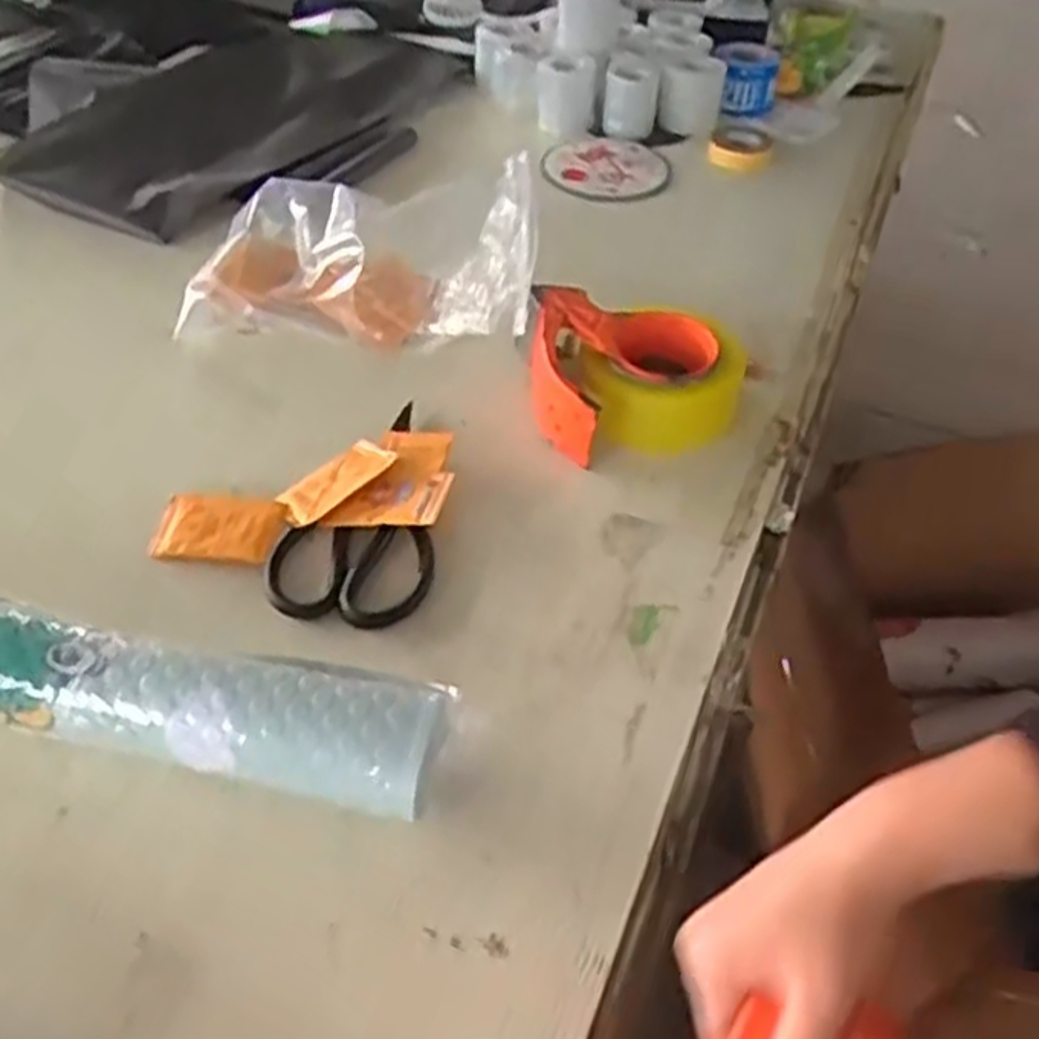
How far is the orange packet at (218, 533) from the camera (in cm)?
68.8
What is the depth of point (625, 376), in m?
0.755
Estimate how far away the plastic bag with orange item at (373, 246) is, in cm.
88.5
